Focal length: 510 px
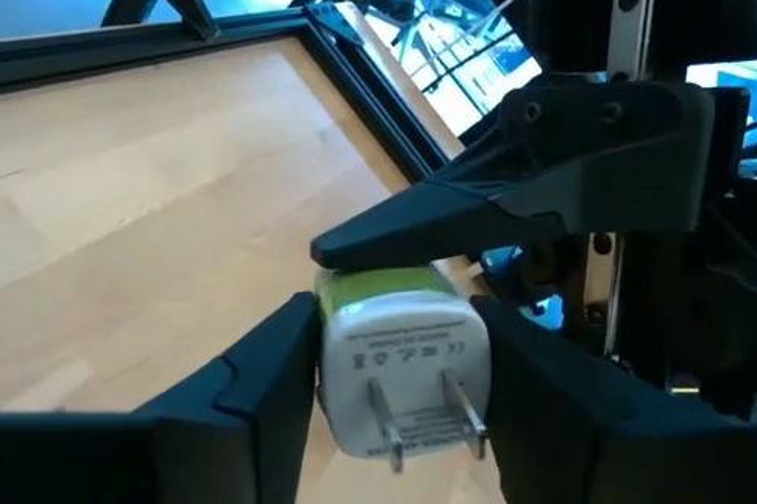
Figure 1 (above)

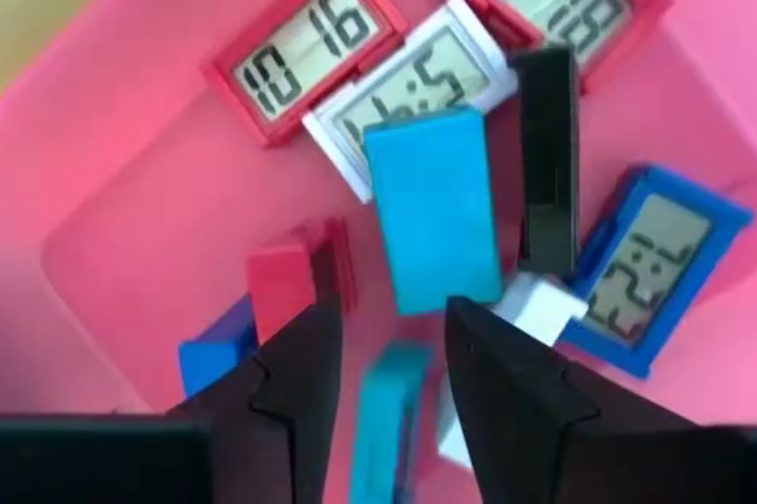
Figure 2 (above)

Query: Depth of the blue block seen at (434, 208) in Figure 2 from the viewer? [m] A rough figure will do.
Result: approximately 0.15 m
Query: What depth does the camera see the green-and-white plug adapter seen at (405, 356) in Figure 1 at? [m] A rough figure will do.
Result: approximately 0.09 m
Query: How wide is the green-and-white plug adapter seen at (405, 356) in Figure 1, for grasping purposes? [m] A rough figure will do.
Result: approximately 0.03 m
